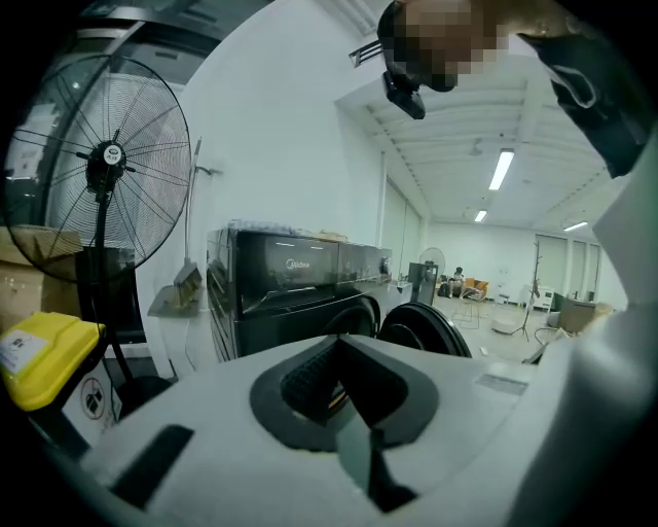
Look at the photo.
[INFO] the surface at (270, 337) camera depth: 23.7 cm
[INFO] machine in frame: YES
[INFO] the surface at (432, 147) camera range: 187.7 cm
